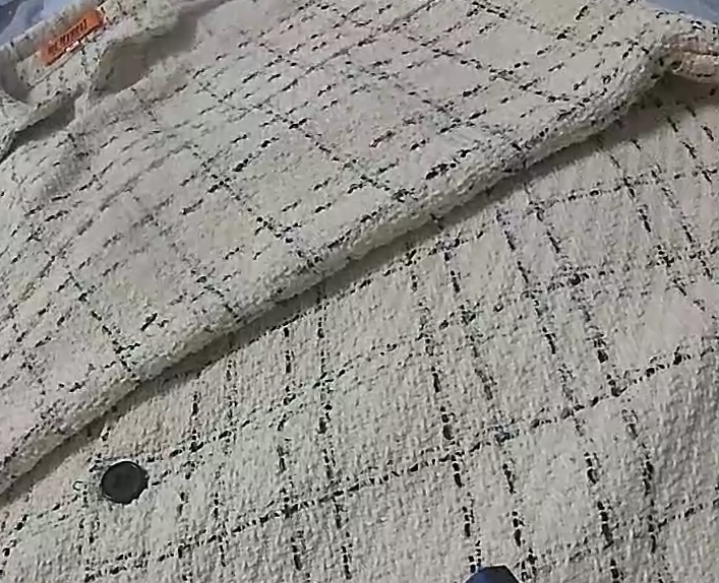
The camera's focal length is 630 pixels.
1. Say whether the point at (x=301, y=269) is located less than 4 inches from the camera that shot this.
no
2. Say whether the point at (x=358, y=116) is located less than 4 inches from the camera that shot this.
no
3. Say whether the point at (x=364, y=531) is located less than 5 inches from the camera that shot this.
no
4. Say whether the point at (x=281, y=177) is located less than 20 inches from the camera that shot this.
yes
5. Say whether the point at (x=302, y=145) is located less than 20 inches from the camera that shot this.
yes
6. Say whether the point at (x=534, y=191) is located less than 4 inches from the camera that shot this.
no
